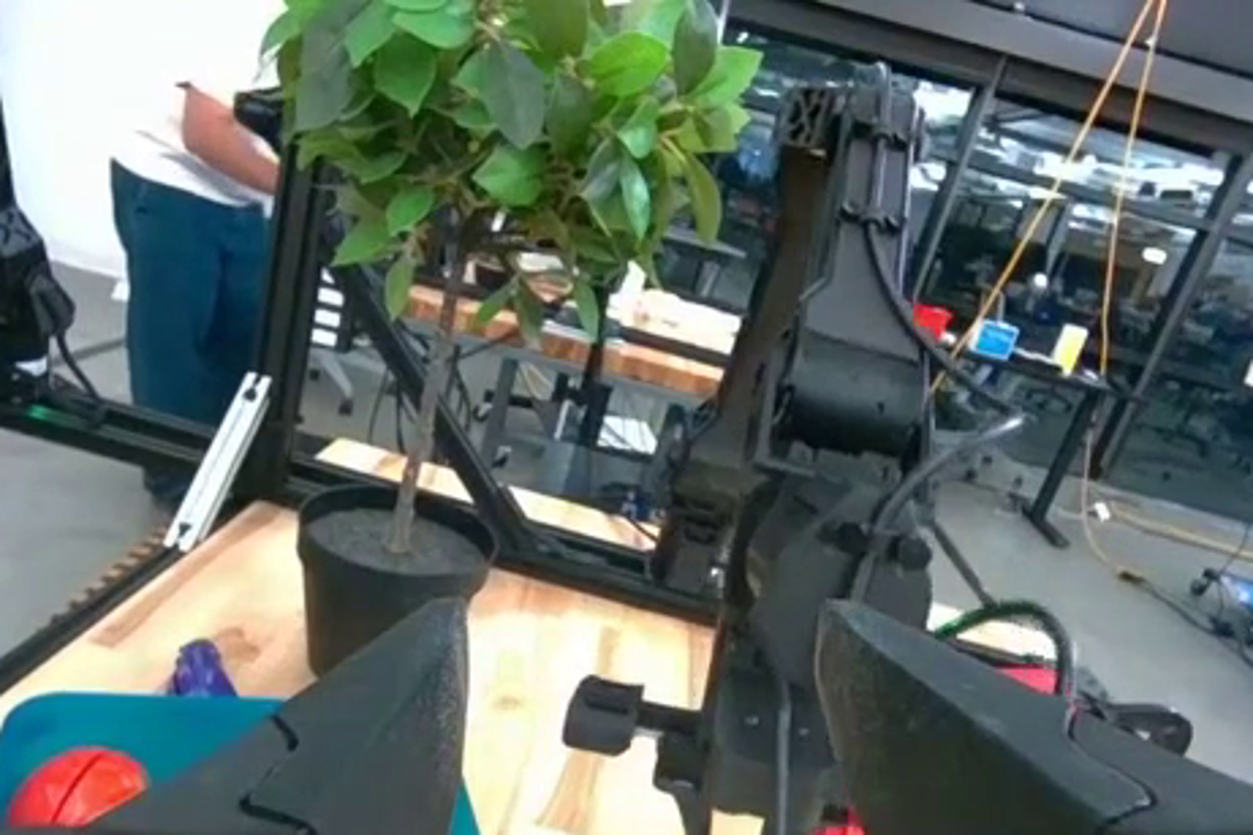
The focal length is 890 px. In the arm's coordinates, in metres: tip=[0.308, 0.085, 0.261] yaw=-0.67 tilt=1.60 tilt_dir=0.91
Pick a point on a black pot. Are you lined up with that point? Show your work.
Black pot: at (373, 586)
Going straight down, the gripper lands: below the image
Error right in the image ≈ -0.083 m
Error up in the image ≈ 0.341 m
Image right, in the arm's axes = (cos(yaw), sin(yaw)) = (cos(-0.67), sin(-0.67)) = (0.784, -0.621)
Image up, in the arm's axes = (-sin(yaw), cos(yaw)) = (0.621, 0.784)
Move = error right × image right + error up × image up = -0.083 × (0.784, -0.621) + 0.341 × (0.621, 0.784) = (0.147, 0.319) m
New position = tip + move = (0.308, 0.085) + (0.147, 0.319) = (0.455, 0.404) m
Distance to move = √(0.147² + 0.319²) = 0.351 m
Lined up (within 0.02 m)? 0.351 ≥ 0.02, so no
